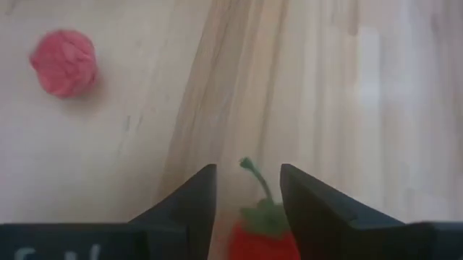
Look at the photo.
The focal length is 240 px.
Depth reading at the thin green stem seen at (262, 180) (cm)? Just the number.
13.7
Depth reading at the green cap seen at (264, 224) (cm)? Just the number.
12.0
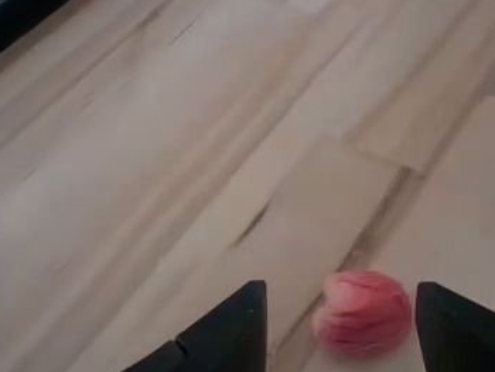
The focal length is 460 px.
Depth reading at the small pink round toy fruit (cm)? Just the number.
13.3
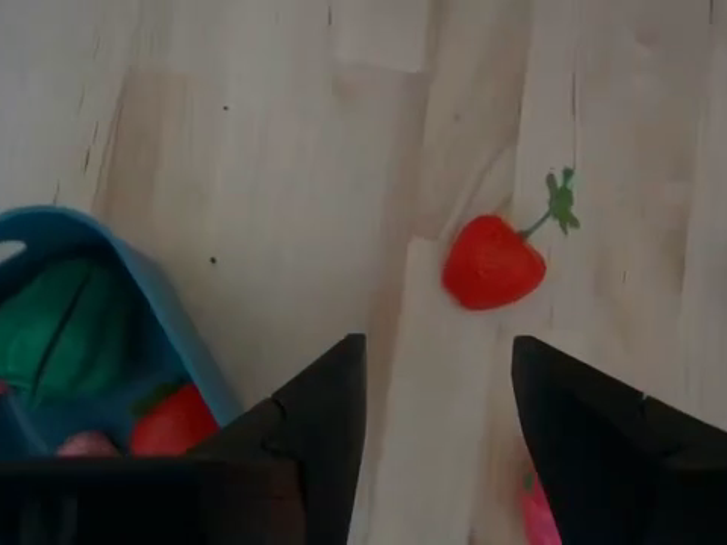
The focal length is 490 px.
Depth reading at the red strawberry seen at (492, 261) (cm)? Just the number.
20.3
